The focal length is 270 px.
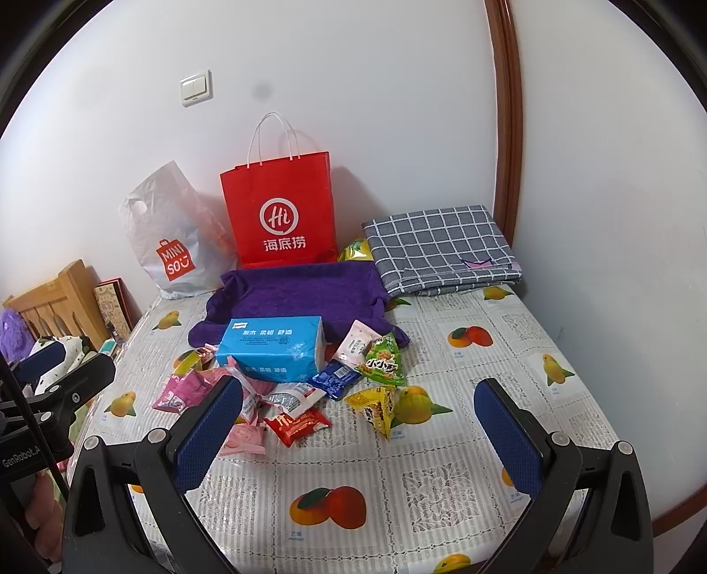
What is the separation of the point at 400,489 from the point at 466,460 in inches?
3.36

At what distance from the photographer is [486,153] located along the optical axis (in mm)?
606

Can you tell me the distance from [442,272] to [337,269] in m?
0.228

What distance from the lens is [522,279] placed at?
0.673 meters

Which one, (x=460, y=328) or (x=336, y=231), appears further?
(x=336, y=231)

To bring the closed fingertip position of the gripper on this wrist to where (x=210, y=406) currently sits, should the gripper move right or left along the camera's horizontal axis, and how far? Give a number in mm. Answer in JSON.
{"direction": "left", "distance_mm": 55}

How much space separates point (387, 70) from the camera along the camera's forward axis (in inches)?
18.71

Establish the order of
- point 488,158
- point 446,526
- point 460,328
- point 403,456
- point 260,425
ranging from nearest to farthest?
point 446,526 → point 403,456 → point 260,425 → point 460,328 → point 488,158

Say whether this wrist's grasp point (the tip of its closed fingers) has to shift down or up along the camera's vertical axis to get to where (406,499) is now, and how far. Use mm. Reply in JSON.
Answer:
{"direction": "down", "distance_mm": 179}

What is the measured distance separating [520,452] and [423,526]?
9.19 inches

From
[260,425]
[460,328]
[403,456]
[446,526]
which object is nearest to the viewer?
[446,526]

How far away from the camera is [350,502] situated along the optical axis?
235 millimetres

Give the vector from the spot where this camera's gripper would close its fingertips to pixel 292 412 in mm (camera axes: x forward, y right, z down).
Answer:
(177, -82, 100)

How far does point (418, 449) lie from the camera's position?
28.4 cm

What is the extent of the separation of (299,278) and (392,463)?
0.442 metres

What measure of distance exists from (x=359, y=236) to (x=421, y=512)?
0.635 metres

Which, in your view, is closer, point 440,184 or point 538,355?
point 538,355

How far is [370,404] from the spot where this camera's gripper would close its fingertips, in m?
0.186

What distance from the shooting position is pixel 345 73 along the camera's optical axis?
47.5cm

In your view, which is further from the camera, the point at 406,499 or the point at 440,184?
the point at 440,184

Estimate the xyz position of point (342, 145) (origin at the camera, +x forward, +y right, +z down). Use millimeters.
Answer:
(581, -40, -375)

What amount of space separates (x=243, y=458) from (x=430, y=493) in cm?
22.5

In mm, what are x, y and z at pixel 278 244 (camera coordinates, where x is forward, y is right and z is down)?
(576, -179, -123)

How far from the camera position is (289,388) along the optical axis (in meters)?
0.347

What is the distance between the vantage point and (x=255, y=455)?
0.278m

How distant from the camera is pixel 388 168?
0.623 meters

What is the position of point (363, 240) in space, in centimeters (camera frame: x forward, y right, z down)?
(64.5, 0.9, -14.4)
